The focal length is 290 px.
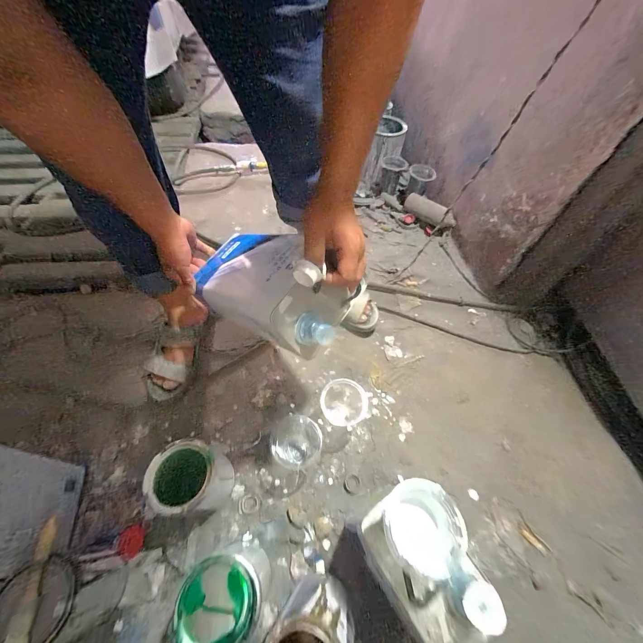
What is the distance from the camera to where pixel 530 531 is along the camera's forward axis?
21.33 inches

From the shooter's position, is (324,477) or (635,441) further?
(635,441)

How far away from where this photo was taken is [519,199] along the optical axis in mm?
715

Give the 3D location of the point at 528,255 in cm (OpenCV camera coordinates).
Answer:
(55.5, -17.7, 76.7)

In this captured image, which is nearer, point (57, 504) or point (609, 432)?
point (57, 504)

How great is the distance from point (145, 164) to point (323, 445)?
1.947 feet

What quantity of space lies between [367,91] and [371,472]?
2.022ft

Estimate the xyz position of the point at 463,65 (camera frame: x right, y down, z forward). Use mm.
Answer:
(426, -771, 860)

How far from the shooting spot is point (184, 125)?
154.3 cm

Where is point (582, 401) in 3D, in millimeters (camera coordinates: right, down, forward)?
(668, 206, 733)

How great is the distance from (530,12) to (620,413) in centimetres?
100.6

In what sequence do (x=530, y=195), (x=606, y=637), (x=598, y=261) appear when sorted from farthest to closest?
(x=530, y=195) > (x=598, y=261) > (x=606, y=637)

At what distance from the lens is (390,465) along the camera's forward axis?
0.587 metres

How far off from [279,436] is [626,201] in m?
0.840

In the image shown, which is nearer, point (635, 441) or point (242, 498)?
point (242, 498)

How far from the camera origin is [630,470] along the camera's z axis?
0.642m

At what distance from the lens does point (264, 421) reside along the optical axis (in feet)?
2.054

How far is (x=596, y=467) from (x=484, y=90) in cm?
103.0

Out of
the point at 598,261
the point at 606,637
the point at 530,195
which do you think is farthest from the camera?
the point at 530,195

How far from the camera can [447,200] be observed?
993mm

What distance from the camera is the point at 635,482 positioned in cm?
62.4

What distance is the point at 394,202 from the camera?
1076 mm

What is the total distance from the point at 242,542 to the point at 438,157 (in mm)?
1221
